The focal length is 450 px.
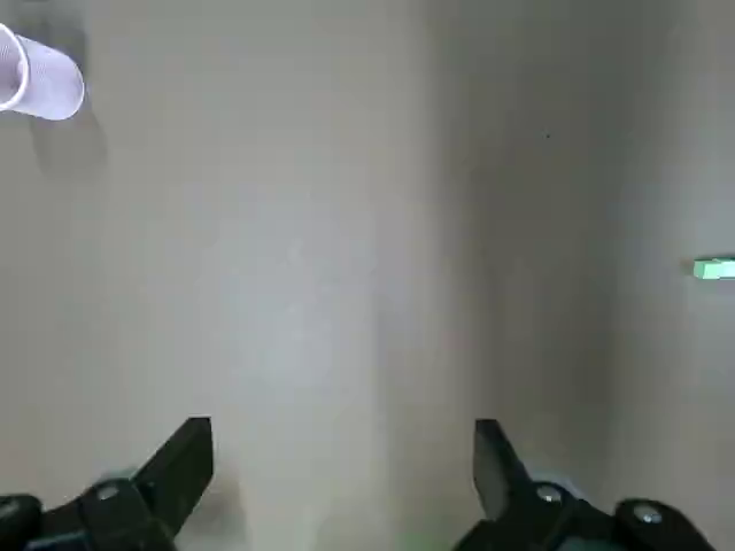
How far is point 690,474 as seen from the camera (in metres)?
0.639

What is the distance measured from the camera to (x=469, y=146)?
0.549 m

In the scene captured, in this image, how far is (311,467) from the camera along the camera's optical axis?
25.55 inches

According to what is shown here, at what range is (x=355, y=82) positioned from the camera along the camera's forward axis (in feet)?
1.758

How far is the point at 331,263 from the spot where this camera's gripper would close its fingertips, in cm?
43.6

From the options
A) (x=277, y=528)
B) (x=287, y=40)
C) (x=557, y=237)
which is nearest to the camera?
(x=287, y=40)

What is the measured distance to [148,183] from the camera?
0.566m

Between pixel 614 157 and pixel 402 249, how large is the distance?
0.286m

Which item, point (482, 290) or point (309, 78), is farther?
point (482, 290)

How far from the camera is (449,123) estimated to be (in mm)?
544

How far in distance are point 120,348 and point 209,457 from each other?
556 millimetres

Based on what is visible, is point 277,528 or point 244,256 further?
point 277,528

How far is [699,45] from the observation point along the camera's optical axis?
1.703ft

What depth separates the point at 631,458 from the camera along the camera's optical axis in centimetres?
63.6

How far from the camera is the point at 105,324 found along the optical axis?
607 millimetres

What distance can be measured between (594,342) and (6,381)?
821mm

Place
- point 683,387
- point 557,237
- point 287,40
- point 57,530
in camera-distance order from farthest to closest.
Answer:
point 683,387 → point 557,237 → point 287,40 → point 57,530

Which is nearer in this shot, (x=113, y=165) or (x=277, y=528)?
(x=113, y=165)

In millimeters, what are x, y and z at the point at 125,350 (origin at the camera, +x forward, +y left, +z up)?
(614, 338, -96)

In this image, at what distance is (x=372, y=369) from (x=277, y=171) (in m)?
0.290

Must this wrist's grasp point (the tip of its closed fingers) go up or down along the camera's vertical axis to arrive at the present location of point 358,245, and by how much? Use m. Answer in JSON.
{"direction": "up", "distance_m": 0.098}

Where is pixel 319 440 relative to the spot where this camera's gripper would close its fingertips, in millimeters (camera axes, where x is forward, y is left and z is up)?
(483, 63, -177)

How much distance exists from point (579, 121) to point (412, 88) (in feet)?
0.680

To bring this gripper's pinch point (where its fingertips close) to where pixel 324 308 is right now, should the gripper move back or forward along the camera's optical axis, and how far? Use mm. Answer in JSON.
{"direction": "forward", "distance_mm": 440}

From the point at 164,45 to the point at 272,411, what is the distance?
19.34 inches

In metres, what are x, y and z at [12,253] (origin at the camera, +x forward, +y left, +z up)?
(0.587, 0.475, 0.038)

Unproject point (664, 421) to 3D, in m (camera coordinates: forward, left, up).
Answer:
(0.623, -0.416, -0.198)
